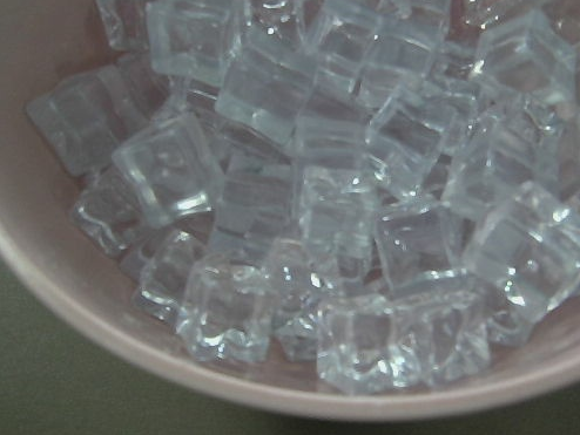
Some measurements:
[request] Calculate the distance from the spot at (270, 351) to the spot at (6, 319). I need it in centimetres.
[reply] Approximately 11.7 cm
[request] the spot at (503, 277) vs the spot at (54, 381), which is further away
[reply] The spot at (54, 381)
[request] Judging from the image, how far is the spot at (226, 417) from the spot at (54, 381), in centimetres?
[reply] Approximately 6.1 cm
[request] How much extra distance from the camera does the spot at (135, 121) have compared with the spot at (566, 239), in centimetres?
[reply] Approximately 2.9 cm
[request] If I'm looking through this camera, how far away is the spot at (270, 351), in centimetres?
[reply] Approximately 14.2 cm
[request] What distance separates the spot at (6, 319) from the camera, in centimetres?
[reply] Approximately 20.6 cm
